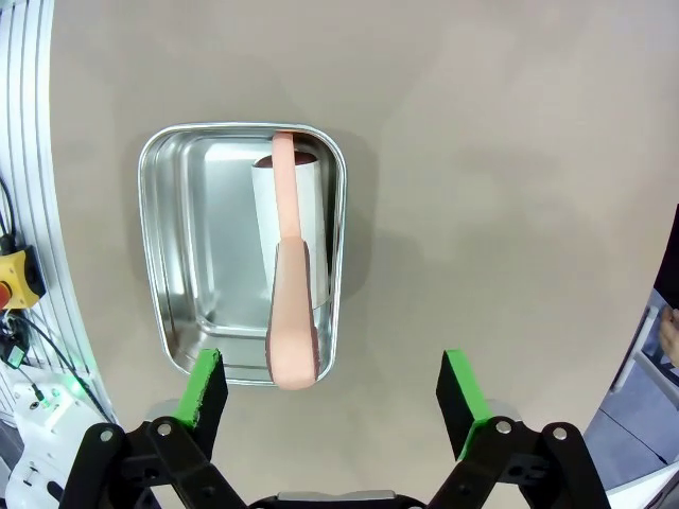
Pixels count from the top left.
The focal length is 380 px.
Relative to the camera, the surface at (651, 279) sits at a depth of 321 millimeters.
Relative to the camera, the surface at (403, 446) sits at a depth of 391 millimeters.
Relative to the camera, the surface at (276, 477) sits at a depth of 407 millimeters.
